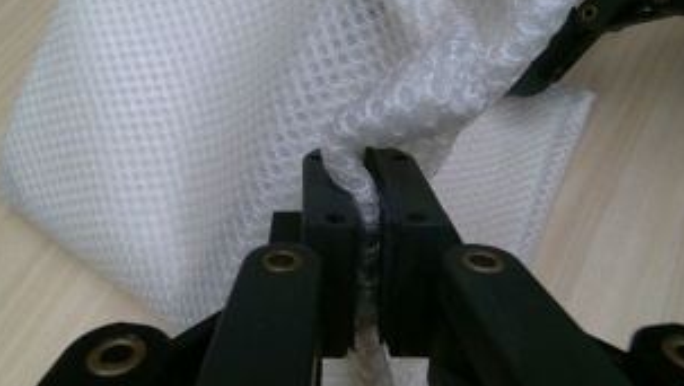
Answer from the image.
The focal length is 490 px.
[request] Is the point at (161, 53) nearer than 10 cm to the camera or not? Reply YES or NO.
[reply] NO
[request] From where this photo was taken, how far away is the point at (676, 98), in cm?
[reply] In camera coordinates, the point at (676, 98) has a depth of 22.3 cm.
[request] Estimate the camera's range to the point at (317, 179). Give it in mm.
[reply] The depth of the point at (317, 179) is 98 mm.
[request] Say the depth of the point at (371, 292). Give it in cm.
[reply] From where the picture was taken, the point at (371, 292) is about 9.2 cm away.
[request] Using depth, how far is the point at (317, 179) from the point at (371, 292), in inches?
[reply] Straight-line distance, the point at (317, 179) to the point at (371, 292): 1.0 in.
